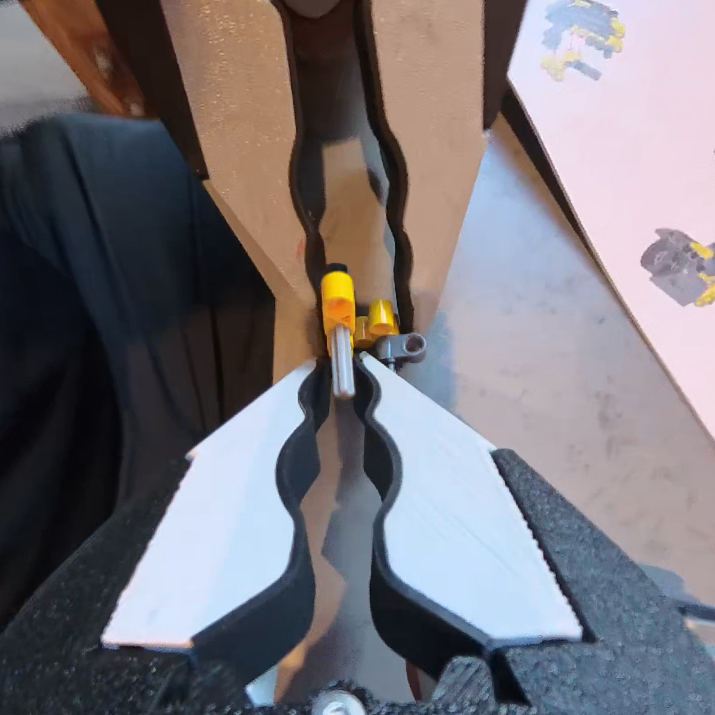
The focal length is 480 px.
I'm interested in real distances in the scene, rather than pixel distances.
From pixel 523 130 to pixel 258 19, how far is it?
10.7 cm

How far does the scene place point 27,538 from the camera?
198 millimetres

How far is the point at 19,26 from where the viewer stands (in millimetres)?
1147

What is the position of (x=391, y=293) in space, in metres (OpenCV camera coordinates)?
(0.012, -0.020, 0.171)

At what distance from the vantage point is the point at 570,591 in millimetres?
68

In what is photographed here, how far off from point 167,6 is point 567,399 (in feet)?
0.48

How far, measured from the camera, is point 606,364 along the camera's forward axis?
159 millimetres

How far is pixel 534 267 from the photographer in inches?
6.67

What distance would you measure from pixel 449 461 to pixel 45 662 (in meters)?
0.07

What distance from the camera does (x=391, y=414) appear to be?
10.7 centimetres

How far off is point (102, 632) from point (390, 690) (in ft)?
0.36

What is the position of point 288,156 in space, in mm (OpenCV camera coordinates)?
(-17, -48, 125)

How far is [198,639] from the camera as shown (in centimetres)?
5.9

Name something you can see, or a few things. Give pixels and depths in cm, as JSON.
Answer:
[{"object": "grey axle", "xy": [341, 364], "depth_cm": 12.1}, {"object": "yellow sleeve", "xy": [339, 303], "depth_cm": 12.4}]

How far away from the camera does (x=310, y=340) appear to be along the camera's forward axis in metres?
0.16
